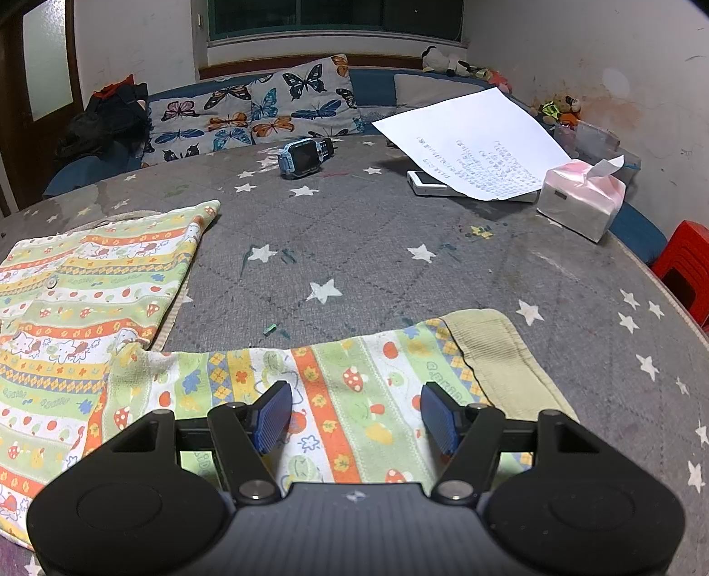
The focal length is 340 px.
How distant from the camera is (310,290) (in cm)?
22.9

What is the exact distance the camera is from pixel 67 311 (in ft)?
0.685

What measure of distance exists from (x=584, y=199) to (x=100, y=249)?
20.12 inches

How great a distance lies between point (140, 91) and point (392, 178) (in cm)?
190.5

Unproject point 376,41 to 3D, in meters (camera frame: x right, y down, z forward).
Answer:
(0.161, -1.871, 2.053)

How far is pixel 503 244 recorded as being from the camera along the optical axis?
284mm

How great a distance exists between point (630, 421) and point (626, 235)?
1.289 metres

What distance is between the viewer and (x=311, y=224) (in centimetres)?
29.7

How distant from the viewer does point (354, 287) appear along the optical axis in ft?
0.761

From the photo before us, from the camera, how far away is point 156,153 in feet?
4.664

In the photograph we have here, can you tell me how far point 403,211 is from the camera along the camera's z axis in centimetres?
32.0

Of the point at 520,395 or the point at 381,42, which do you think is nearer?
the point at 520,395

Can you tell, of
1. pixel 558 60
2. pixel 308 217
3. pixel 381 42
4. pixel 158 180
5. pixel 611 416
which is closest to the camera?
pixel 611 416

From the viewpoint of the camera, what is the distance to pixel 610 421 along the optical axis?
146 millimetres

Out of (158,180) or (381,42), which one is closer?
(158,180)

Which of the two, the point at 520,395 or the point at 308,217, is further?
the point at 308,217

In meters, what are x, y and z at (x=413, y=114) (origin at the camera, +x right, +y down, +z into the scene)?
(0.077, -0.231, 0.401)

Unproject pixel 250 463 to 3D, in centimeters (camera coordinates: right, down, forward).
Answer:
(-2.2, 3.6, 6.2)

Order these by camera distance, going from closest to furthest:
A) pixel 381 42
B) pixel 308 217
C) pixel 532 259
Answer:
pixel 532 259 → pixel 308 217 → pixel 381 42

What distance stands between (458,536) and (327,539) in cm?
2.1

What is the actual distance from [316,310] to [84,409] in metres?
0.161

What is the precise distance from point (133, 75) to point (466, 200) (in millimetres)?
2150

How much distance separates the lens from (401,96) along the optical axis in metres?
1.739
